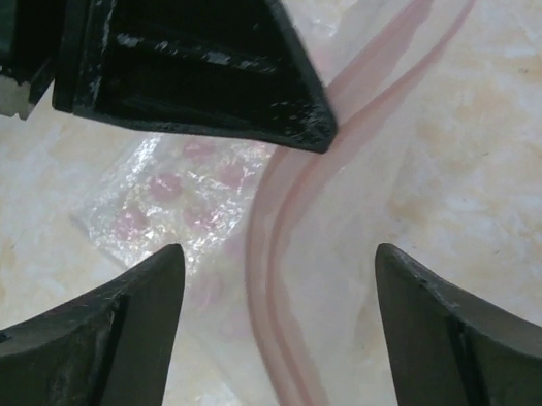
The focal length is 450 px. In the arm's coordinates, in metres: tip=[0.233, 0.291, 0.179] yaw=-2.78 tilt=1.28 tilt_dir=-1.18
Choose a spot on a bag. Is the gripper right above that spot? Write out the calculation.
Bag: at (280, 315)
Spot straight below the gripper: (309, 321)
Offset right in the picture ≈ -0.020 m
Offset up in the picture ≈ 0.004 m
Picture right, in the arm's axes = (cos(yaw), sin(yaw)) = (cos(-2.78), sin(-2.78)) = (-0.935, -0.354)
Picture up, in the arm's axes = (-sin(yaw), cos(yaw)) = (0.354, -0.935)
Move = offset right × picture right + offset up × picture up = -0.020 × (-0.935, -0.354) + 0.004 × (0.354, -0.935) = (0.020, 0.003) m
New position = tip + move = (0.233, 0.291) + (0.020, 0.003) = (0.253, 0.294) m
Length of the move = √(0.020² + 0.003²) = 0.02022 m
Lined up (within 0.02 m)? 0.02022 ≥ 0.02, so no
